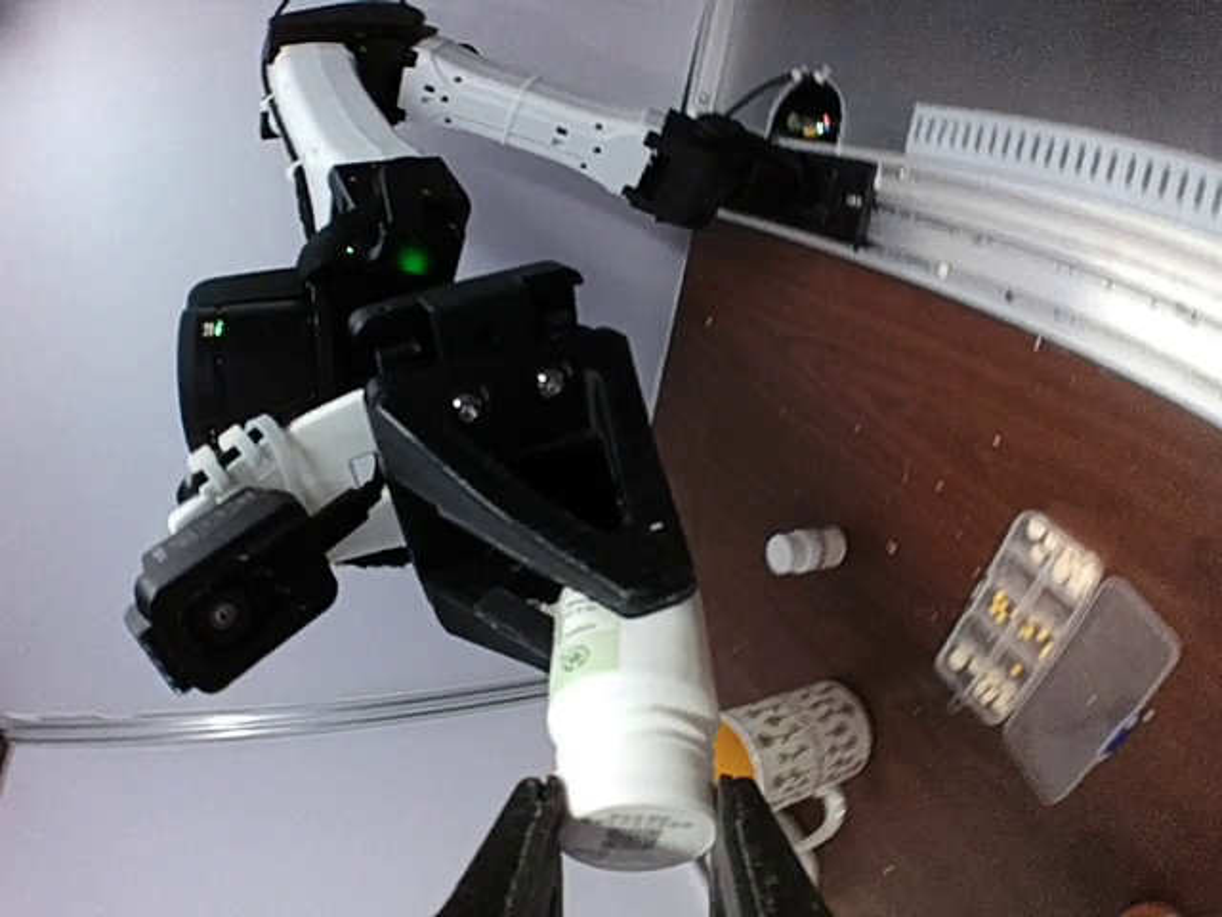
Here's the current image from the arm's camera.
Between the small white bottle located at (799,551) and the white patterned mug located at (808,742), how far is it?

Roughly 142 millimeters.

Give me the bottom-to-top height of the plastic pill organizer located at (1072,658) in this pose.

Roughly 18 millimeters.

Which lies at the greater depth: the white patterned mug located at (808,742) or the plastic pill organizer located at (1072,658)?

The white patterned mug.

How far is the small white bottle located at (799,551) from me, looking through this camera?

Roughly 467 millimeters.

